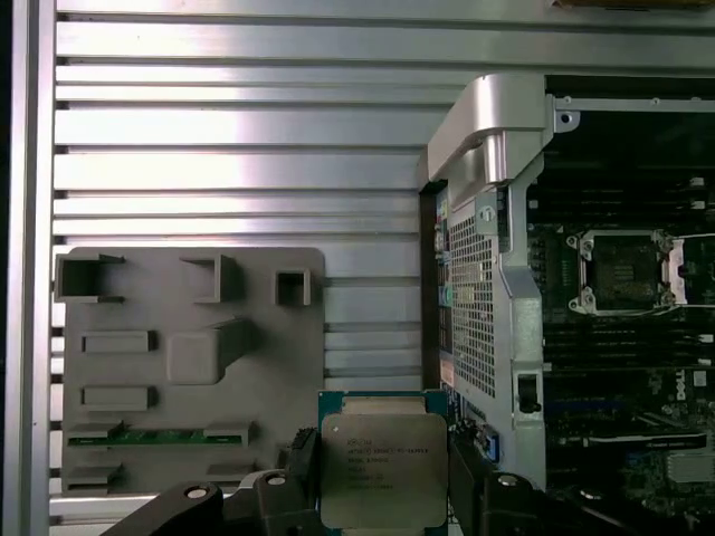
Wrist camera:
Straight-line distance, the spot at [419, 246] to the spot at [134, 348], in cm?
25.7

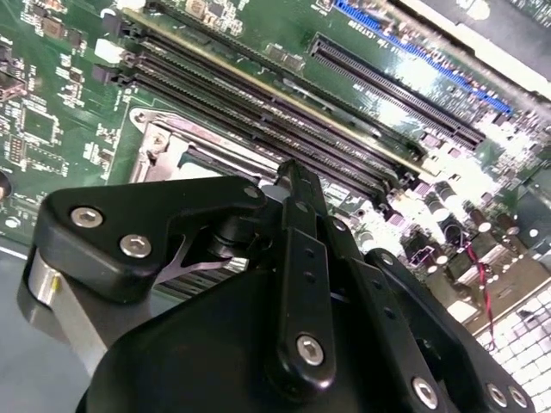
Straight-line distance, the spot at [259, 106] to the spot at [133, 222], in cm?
9.8

